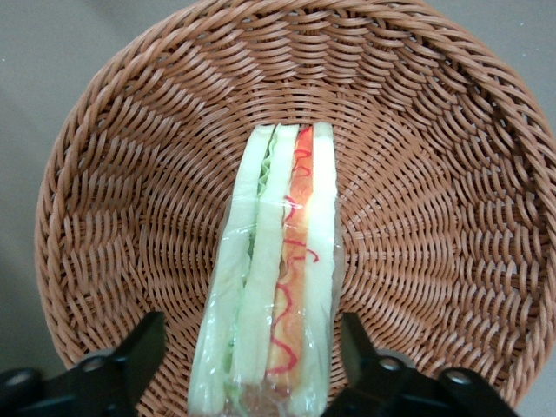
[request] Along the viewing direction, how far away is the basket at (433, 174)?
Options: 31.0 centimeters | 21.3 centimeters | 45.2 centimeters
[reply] 21.3 centimeters
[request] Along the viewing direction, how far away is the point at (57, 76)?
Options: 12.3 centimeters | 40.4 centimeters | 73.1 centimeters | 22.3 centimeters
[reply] 22.3 centimeters
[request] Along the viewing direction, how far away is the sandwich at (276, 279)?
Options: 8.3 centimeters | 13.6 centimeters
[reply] 13.6 centimeters
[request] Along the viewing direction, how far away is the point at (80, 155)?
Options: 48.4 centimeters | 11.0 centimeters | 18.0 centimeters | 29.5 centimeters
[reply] 18.0 centimeters
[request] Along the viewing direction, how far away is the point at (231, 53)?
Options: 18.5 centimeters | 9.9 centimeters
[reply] 18.5 centimeters
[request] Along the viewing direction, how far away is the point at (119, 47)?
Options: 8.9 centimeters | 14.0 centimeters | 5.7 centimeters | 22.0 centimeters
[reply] 22.0 centimeters
